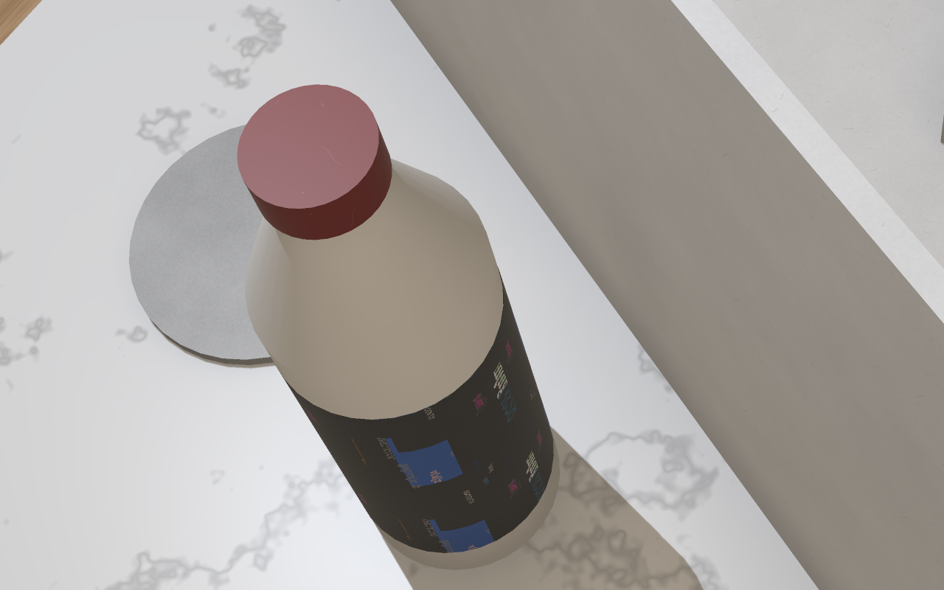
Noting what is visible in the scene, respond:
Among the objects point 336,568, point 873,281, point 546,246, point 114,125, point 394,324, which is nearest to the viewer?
point 873,281

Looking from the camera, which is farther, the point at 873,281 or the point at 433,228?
the point at 433,228

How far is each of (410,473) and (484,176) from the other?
15.2cm

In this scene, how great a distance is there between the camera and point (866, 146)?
549mm

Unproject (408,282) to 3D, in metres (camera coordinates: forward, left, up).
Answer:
(0.386, 0.014, 0.003)

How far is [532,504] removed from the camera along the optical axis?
49.7 centimetres

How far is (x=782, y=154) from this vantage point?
311 mm

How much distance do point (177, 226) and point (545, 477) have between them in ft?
0.521

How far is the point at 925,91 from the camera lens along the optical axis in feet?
1.820

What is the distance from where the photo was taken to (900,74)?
22.00 inches

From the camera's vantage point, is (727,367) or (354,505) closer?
(727,367)

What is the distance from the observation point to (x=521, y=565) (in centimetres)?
50.8

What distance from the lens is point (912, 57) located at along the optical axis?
1.840ft

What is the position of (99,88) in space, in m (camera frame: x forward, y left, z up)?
(0.614, 0.129, 0.072)

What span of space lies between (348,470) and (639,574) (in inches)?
3.75

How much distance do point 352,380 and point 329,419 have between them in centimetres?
2.8

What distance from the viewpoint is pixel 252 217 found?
1.883 feet

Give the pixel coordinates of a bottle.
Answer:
[394,332]
